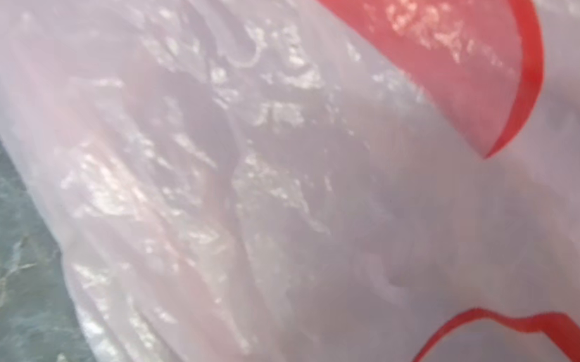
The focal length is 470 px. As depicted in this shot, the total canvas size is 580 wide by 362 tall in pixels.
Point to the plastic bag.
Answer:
(274,133)

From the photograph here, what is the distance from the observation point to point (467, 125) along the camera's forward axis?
0.293ft

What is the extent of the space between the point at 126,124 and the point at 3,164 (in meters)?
0.06

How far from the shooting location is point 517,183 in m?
0.09

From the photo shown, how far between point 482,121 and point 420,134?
13mm

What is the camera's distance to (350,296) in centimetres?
10.9

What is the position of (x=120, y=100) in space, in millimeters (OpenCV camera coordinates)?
(-34, -16, 120)

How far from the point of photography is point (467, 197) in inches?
3.71

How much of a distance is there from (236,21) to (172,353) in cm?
8.1

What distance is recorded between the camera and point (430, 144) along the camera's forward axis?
93 millimetres

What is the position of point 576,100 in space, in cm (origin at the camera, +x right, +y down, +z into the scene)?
(5.4, -1.5, 7.9)

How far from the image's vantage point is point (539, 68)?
3.14 inches

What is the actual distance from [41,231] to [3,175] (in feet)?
0.06

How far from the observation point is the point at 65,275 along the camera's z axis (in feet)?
0.51

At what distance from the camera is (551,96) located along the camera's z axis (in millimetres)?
81
